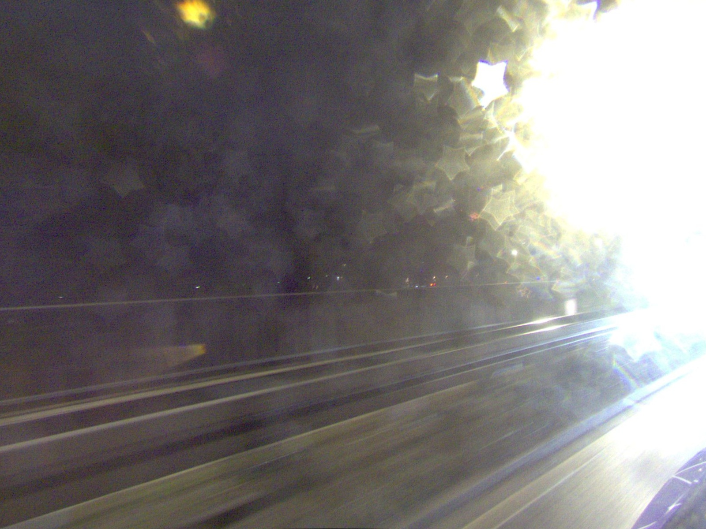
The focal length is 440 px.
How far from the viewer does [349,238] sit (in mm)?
14571

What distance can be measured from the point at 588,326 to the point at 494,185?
5340mm

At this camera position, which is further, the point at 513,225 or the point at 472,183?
the point at 513,225

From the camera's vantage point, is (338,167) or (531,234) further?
(338,167)

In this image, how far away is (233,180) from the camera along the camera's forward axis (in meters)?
75.3

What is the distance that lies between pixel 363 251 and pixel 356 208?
1.95 meters

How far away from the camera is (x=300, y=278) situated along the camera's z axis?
1744cm

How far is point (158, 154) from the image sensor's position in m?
11.6

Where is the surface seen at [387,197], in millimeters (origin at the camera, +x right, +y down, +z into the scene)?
(1198, -2234, 15231)

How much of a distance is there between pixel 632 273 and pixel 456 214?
41.9 m

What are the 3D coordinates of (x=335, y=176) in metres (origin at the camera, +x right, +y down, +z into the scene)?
(-0.58, -2.78, 14.34)

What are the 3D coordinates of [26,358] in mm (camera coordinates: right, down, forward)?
(-14084, 3910, 18401)

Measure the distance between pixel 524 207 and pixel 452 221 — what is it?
2331mm

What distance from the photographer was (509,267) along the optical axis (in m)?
12.9

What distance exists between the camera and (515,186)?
10666 millimetres

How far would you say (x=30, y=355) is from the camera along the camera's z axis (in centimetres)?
1857

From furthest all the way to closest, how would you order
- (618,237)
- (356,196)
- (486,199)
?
1. (618,237)
2. (356,196)
3. (486,199)

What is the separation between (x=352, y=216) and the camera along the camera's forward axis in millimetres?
16187

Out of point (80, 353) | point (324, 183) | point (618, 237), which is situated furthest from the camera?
point (618, 237)

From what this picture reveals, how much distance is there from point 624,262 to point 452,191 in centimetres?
4087

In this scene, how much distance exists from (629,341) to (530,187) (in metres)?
4.46

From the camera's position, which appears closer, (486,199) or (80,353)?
(486,199)

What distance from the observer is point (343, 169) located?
50.2 ft
